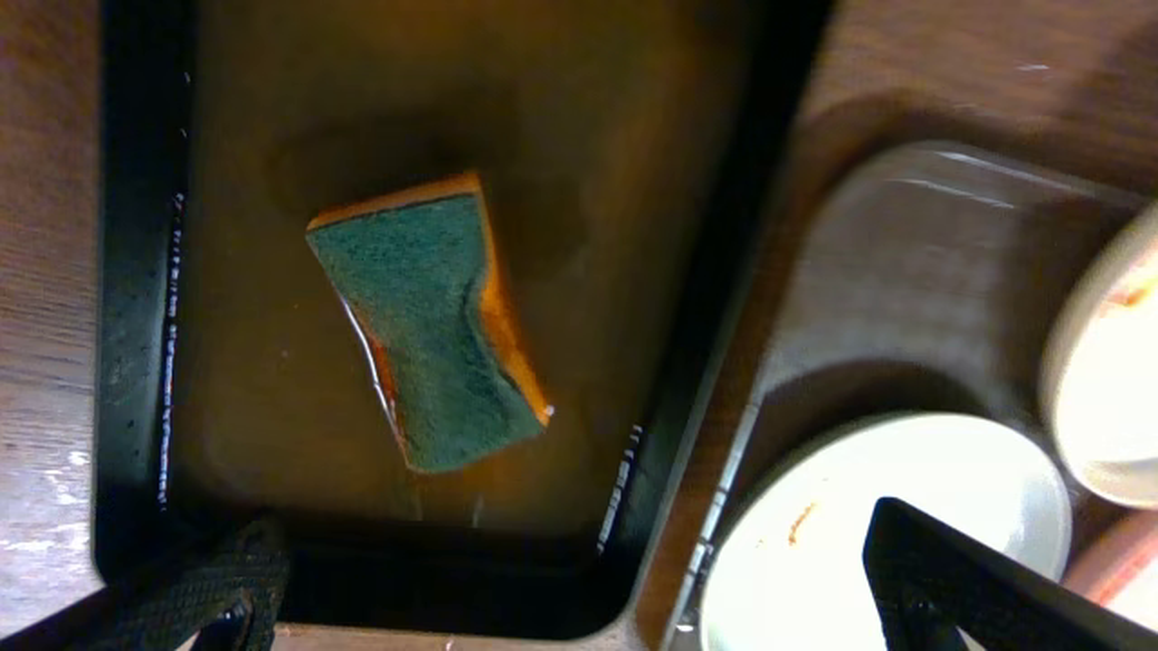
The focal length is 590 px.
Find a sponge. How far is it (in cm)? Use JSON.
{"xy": [404, 245], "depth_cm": 18.4}
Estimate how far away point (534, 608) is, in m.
0.251
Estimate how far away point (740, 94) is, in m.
0.210
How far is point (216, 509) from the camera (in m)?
0.232
